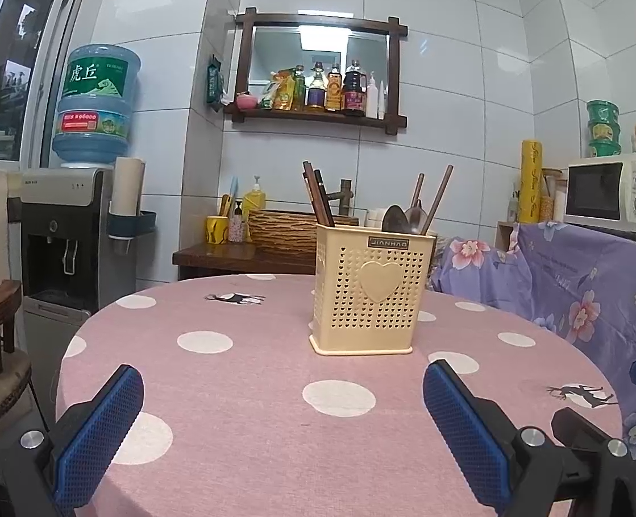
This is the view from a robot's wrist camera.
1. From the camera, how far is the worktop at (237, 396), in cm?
30.1 cm
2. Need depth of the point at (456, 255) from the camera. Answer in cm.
105.3 cm
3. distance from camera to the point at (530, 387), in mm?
347 mm
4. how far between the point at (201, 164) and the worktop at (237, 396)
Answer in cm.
109.7 cm
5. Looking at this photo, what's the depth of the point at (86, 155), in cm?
84.4 cm
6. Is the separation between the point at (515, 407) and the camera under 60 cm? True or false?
true
